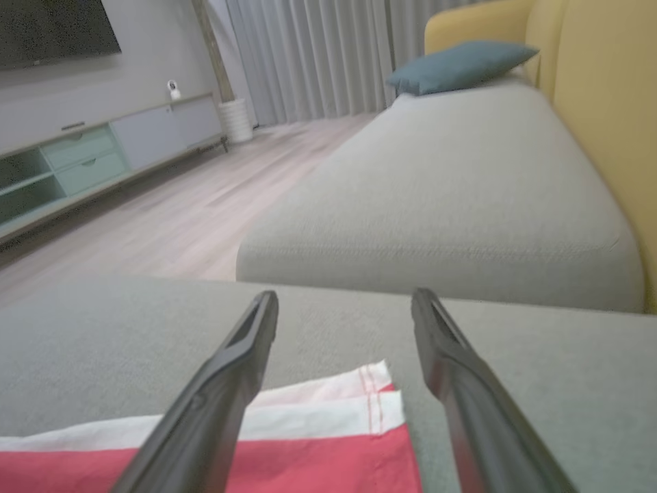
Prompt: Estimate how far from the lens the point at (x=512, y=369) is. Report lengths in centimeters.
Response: Estimated at 19.2 centimeters.

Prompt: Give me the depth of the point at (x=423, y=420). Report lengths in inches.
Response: It's 6.7 inches away.

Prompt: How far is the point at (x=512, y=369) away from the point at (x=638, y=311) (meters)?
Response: Roughly 0.287 meters in a straight line.

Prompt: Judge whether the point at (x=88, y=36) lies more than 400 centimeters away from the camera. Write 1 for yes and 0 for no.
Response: 0

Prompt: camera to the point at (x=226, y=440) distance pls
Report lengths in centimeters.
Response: Somewhere near 6.7 centimeters.

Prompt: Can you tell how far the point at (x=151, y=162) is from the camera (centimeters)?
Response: The depth is 243.6 centimeters.

